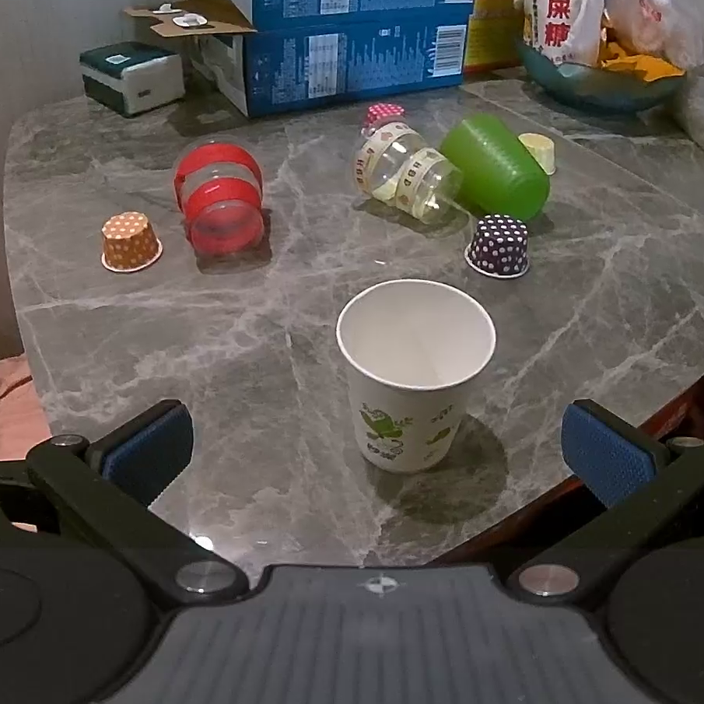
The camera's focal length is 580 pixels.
Operator: Width of the green plastic cup seen at (502, 179) please. Round it.
Robot: I'd put it at 7 centimeters.
Operator: Tell me which of the green plastic cup seen at (502, 179) and the white pouch seen at (563, 3) is more distant from the lens.
Robot: The white pouch sits farther back.
Operator: At what distance from the camera does the white paper cup seen at (416, 344) appear? Round it.
Robot: Looks like 29 centimeters.
